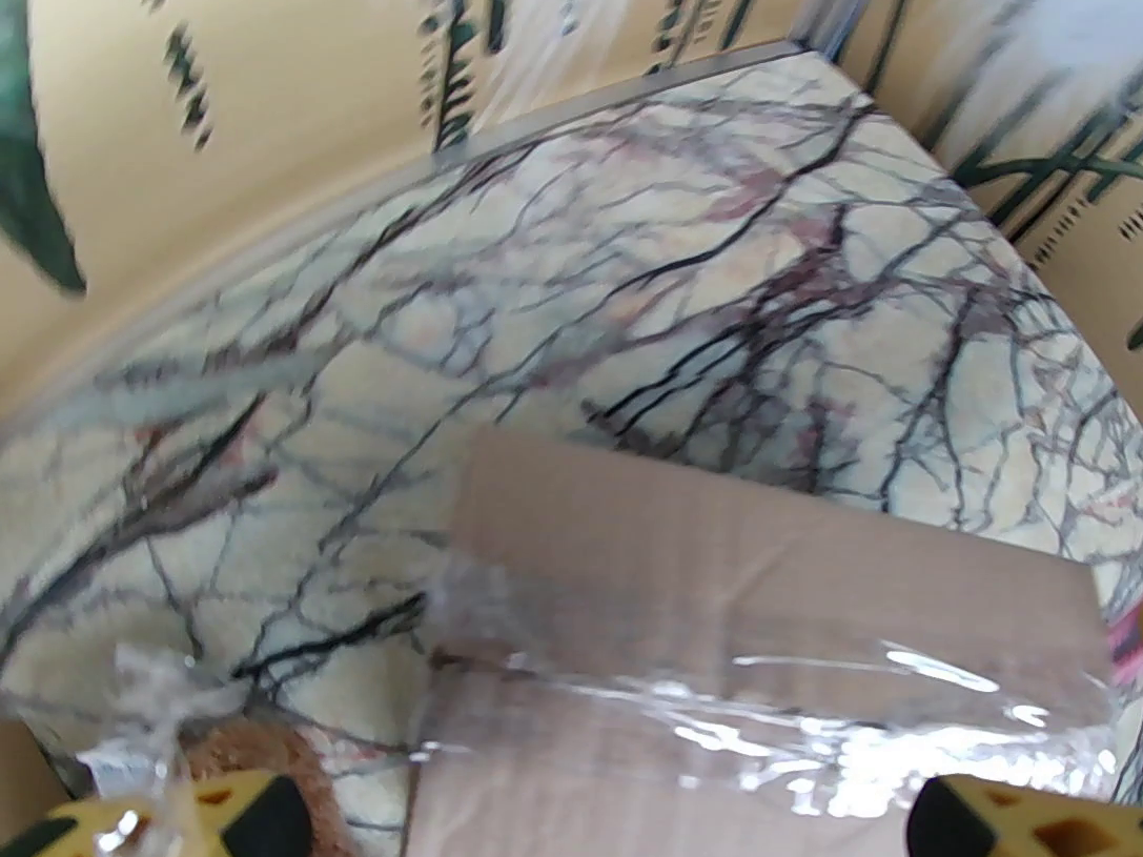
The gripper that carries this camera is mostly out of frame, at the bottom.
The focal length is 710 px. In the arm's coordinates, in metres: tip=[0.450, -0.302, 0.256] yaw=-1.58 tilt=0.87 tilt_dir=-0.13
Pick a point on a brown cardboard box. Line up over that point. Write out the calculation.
Brown cardboard box: pixel (600, 814)
Where the gripper would land: (535, 780)
Error right in the picture ≈ 0.016 m
Error up in the picture ≈ -0.009 m
Picture right, in the arm's axes = (cos(yaw), sin(yaw)) = (cos(-1.58), sin(-1.58)) = (-0.009, -1.000)
Picture up, in the arm's axes = (-sin(yaw), cos(yaw)) = (1.000, -0.009)
Move = error right * picture right + error up * picture up = 0.016 * (-0.009, -1.000) + (-0.009) * (1.000, -0.009) = (-0.009, -0.016) m
Goal = tip + move = (0.450, -0.302) + (-0.009, -0.016) = (0.441, -0.318) m
Distance to move = sqrt((-0.009)^2 + (-0.016)^2) = 0.018 m
Lined up to begin with (within 0.02 m)? 0.018 < 0.02, so yes
